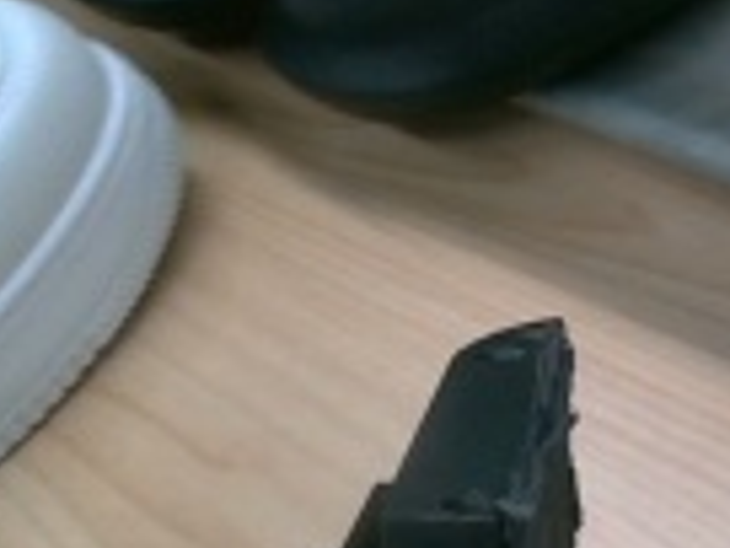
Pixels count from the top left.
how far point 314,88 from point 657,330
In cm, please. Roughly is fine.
10 centimeters
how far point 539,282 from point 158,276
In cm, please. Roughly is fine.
10 centimeters
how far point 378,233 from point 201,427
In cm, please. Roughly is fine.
6 centimeters
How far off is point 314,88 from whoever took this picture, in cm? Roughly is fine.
28 centimeters
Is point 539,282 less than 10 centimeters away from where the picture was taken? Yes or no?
no
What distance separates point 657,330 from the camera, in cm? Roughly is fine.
23 centimeters
